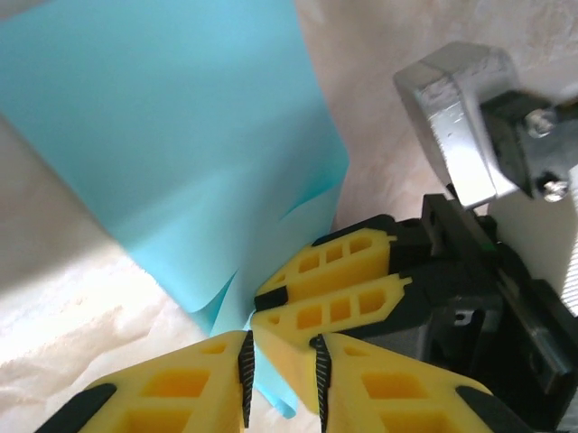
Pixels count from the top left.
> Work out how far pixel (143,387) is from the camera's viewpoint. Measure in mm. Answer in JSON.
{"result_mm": 63}
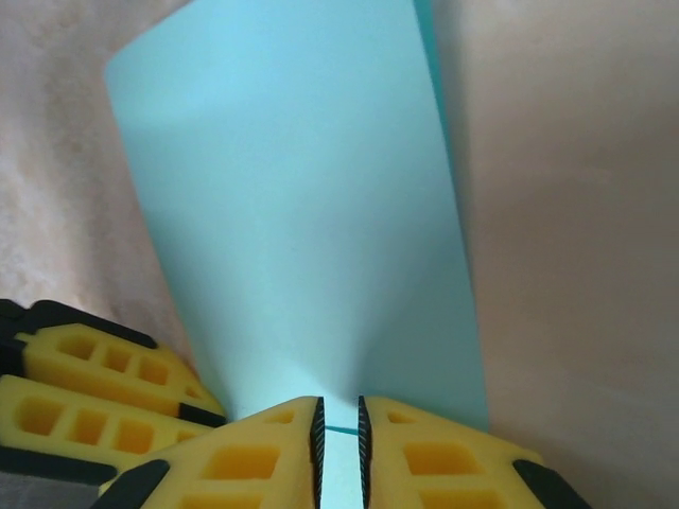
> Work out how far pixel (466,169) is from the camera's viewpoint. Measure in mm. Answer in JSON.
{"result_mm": 71}
